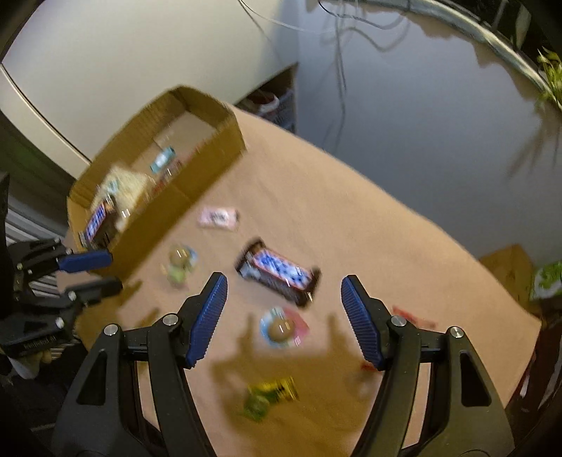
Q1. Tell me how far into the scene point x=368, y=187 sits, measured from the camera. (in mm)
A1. 238

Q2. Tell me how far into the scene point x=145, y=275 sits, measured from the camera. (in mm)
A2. 223

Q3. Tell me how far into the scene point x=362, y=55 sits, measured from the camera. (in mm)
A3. 407

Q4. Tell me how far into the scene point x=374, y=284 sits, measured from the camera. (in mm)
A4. 200

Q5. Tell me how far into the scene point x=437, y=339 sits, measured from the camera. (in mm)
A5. 62

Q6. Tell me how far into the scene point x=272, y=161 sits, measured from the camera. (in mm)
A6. 259

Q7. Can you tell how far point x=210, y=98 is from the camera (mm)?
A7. 236

